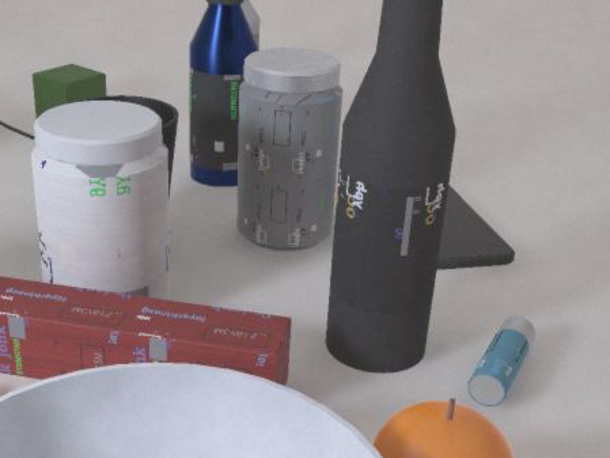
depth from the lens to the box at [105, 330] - 48.2 cm
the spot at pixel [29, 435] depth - 38.9 cm
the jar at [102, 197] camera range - 50.2 cm
